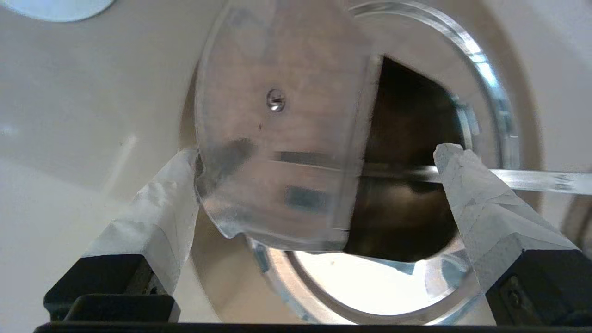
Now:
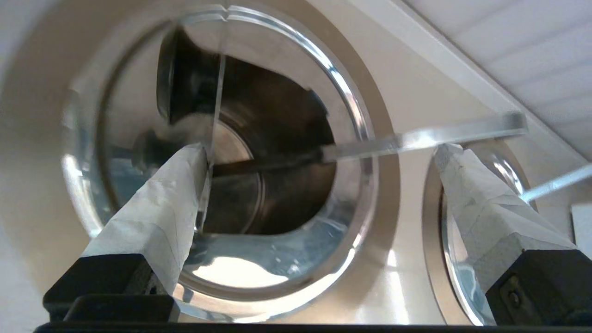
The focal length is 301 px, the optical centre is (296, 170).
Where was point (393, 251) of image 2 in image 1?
hidden
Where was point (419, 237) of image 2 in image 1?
hidden
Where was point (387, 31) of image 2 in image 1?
[550, 22]
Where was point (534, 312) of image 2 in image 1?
on the gripper
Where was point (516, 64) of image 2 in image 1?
out of view
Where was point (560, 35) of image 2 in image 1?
out of view
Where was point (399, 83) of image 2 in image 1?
[551, 89]
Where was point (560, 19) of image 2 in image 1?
out of view
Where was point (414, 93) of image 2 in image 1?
[566, 101]
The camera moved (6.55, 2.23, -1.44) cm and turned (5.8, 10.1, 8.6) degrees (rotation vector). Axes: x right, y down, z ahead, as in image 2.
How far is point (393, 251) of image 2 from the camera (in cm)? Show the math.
Match in image 1: hidden, so can't triangulate
Estimated depth: about 32.5 cm
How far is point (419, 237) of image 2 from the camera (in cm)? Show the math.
Match in image 1: hidden, so can't triangulate
Estimated depth: about 34.9 cm
